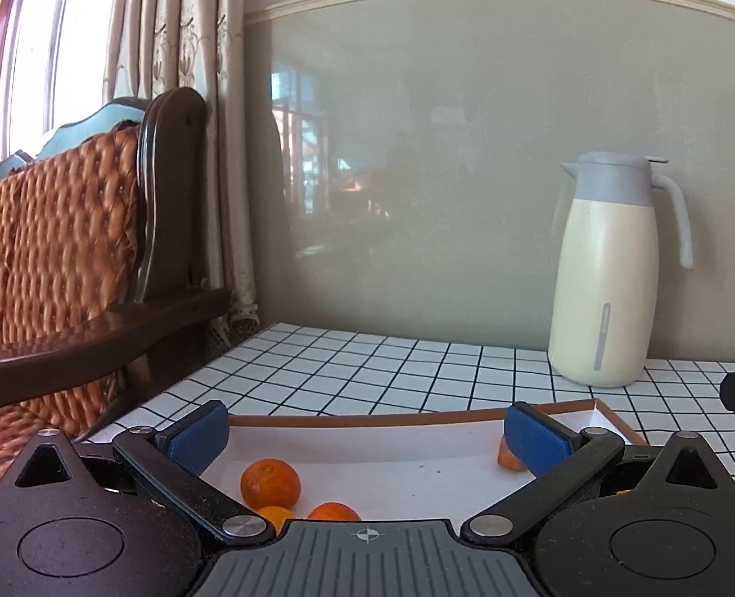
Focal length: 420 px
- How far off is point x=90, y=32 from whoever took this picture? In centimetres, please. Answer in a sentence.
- That's 88.0 cm.
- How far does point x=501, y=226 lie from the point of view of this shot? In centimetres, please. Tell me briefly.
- Roughly 57.2 cm.
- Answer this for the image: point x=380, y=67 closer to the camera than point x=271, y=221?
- yes
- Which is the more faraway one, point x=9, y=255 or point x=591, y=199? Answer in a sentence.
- My answer is point x=9, y=255.
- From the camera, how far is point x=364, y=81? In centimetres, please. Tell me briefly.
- Approximately 58.7 cm.
